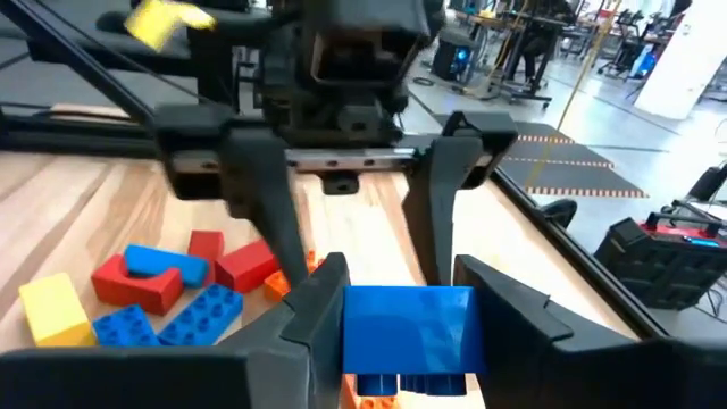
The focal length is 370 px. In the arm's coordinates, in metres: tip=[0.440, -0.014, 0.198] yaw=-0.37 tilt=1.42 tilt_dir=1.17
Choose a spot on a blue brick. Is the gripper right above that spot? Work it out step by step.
Blue brick: pixel (150, 261)
Spot straight below the gripper: below the picture
Error right in the picture ~ -0.182 m
Error up in the picture ~ 0.177 m
Picture right, in the arm's axes = (cos(yaw), sin(yaw)) = (cos(-0.37), sin(-0.37)) = (0.932, -0.362)
Picture up, in the arm's axes = (-sin(yaw), cos(yaw)) = (0.362, 0.932)
Move = error right * picture right + error up * picture up = -0.182 * (0.932, -0.362) + 0.177 * (0.362, 0.932) = (-0.106, 0.231) m
Goal = tip + move = (0.440, -0.014) + (-0.106, 0.231) = (0.334, 0.217) m
Length of the move = sqrt((-0.106)**2 + 0.231**2) = 0.254 m
Lined up (within 0.02 m)? 0.254 >= 0.02, so no
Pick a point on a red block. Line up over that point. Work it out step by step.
Red block: pixel (155, 291)
Spot straight below the gripper: below the picture
Error right in the picture ~ -0.159 m
Error up in the picture ~ 0.139 m
Picture right, in the arm's axes = (cos(yaw), sin(yaw)) = (cos(-0.37), sin(-0.37)) = (0.932, -0.362)
Picture up, in the arm's axes = (-sin(yaw), cos(yaw)) = (0.362, 0.932)
Move = error right * picture right + error up * picture up = -0.159 * (0.932, -0.362) + 0.139 * (0.362, 0.932) = (-0.098, 0.187) m
Goal = tip + move = (0.440, -0.014) + (-0.098, 0.187) = (0.342, 0.173) m
Length of the move = sqrt((-0.098)**2 + 0.187**2) = 0.211 m
Lined up to begin with (within 0.02 m)? 0.211 >= 0.02, so no
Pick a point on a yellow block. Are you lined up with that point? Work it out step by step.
Yellow block: pixel (61, 328)
Spot straight below the gripper: below the picture
Error right in the picture ~ -0.201 m
Error up in the picture ~ 0.096 m
Picture right, in the arm's axes = (cos(yaw), sin(yaw)) = (cos(-0.37), sin(-0.37)) = (0.932, -0.362)
Picture up, in the arm's axes = (-sin(yaw), cos(yaw)) = (0.362, 0.932)
Move = error right * picture right + error up * picture up = -0.201 * (0.932, -0.362) + 0.096 * (0.362, 0.932) = (-0.153, 0.162) m
Goal = tip + move = (0.440, -0.014) + (-0.153, 0.162) = (0.287, 0.148) m
Length of the move = sqrt((-0.153)**2 + 0.162**2) = 0.223 m
Lined up (within 0.02 m)? 0.223 >= 0.02, so no
